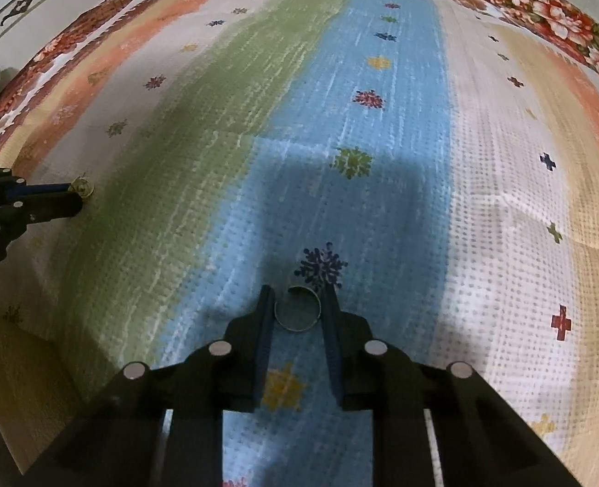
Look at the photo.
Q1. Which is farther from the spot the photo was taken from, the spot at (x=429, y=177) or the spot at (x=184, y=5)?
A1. The spot at (x=184, y=5), it's more distant.

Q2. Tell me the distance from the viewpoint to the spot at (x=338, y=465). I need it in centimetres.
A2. Roughly 9.0 cm from the viewpoint.

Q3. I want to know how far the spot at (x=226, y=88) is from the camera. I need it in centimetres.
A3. It's about 18.6 cm away.

